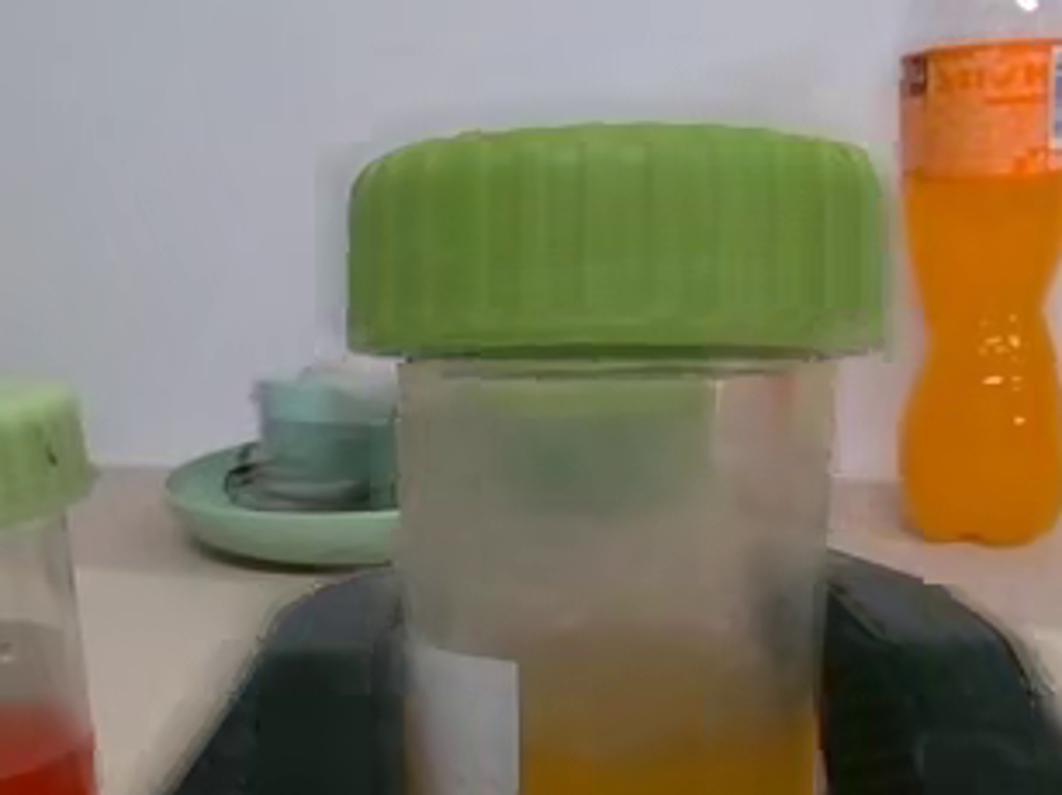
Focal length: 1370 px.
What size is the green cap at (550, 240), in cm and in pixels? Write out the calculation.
Real span ≈ 3.2 cm
Edge pixels: (351, 240), (883, 240)
Span in the image = 883 - 351 = 532 px
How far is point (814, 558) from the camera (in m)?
0.086
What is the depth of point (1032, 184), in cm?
48.1
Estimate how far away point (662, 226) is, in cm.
7.2
